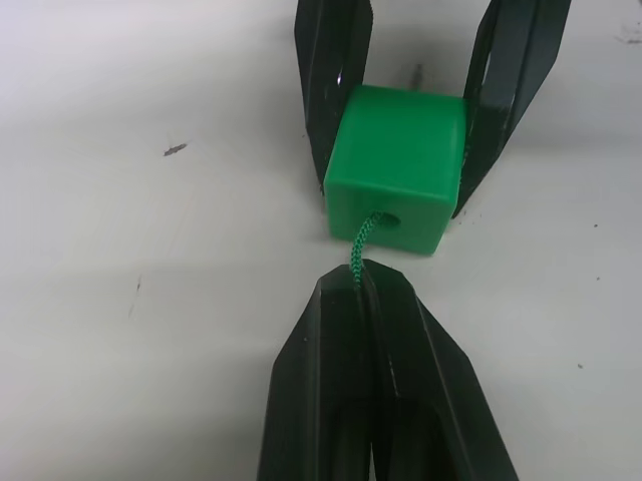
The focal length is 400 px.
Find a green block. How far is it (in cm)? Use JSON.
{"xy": [397, 154], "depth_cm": 8.7}
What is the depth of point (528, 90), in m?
0.09
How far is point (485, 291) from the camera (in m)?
0.10
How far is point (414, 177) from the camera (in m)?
0.09
